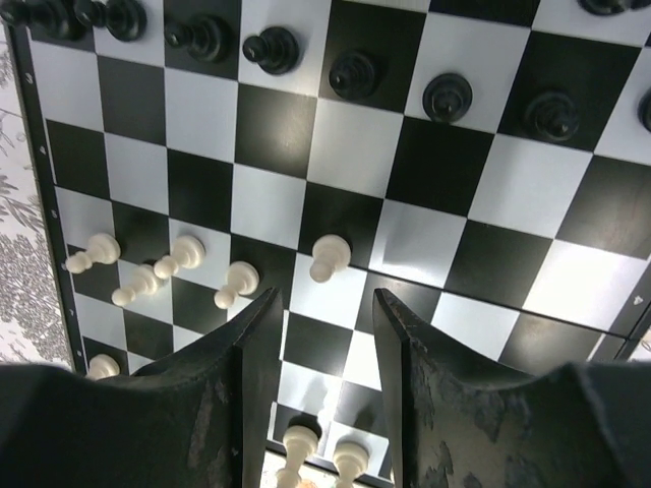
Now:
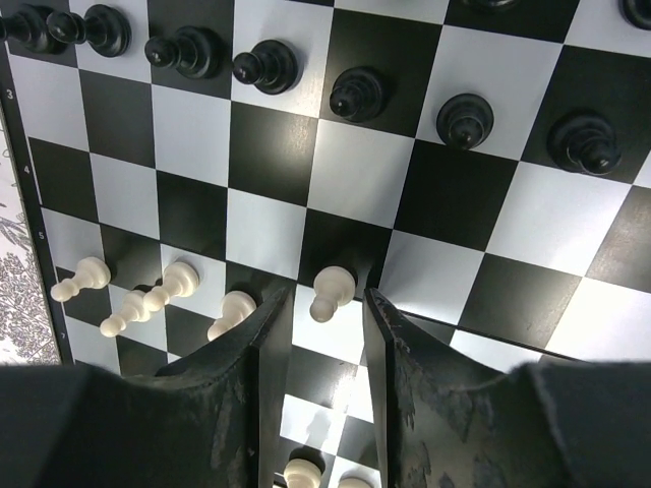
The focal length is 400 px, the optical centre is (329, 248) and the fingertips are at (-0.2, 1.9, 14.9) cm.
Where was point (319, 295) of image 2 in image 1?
[318, 259]
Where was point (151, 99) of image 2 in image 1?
[163, 81]
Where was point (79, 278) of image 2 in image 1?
[92, 251]
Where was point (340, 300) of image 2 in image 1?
[337, 264]
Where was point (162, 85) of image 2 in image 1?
[174, 69]
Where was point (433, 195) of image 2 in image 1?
[420, 167]
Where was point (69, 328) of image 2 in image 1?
[78, 305]
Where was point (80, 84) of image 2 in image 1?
[98, 68]
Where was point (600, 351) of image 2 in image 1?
[571, 308]
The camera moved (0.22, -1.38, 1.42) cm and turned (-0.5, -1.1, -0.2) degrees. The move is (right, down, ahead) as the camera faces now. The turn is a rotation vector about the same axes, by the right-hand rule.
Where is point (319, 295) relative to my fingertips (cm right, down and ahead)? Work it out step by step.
In image 1: (318, 259)
Lens distortion: small
With the camera's turn undone = (318, 259) rotated by (0.5, 1.1, 0.2) degrees = (326, 255)
Parallax in y = 255 − 295 = -40 px
Pixels from centre = 255 − 248 = 7 px
Depth = (focal length × move down − pixels from centre × move ahead) ÷ parallax = (400 × (-1.38) − 7 × 1.42) ÷ (-40) = (-552 − 9.94) ÷ (-40) = -561.94 ÷ (-40) = 14.0 cm
Right of the camera = (x − centre x) × depth ÷ focal length = (319 − 329) × 14.0 ÷ 400 = -0.3 cm
Down from the camera = (y − centre y) × depth ÷ focal length = (295 − 248) × 14.0 ÷ 400 = 1.6 cm
From the fingertips = (right, down, depth) − fingertips = (-0.3, 1.6, 14.0) − (-0.2, 1.9, 14.9) = (-0.1, -0.3, -0.9) cm
Between the fingers? yes
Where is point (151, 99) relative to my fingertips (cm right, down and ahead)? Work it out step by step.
In image 1: (163, 81)
Lens distortion: small
With the camera's turn undone = (163, 81) rotated by (0.5, 1.1, 0.2) degrees = (172, 78)
Parallax in x = 172 − 151 = 21 px
Pixels from centre = 172 − 329 = -157 px
Depth = (focal length × move right − pixels from centre × move ahead) ÷ parallax = (400 × 0.22 − (-157) × 1.42) ÷ 21 = (88 − (-222.94)) ÷ 21 = 310.94 ÷ 21 = 14.8 cm
Right of the camera = (x − centre x) × depth ÷ focal length = (151 − 329) × 14.8 ÷ 400 = -6.6 cm
Down from the camera = (y − centre y) × depth ÷ focal length = (99 − 248) × 14.8 ÷ 400 = -5.5 cm
From the fingertips = (right, down, depth) − fingertips = (-6.6, -5.5, 14.8) − (-0.2, 1.9, 14.9) = (-6.4, -7.4, -0.1) cm
Between the fingers? no
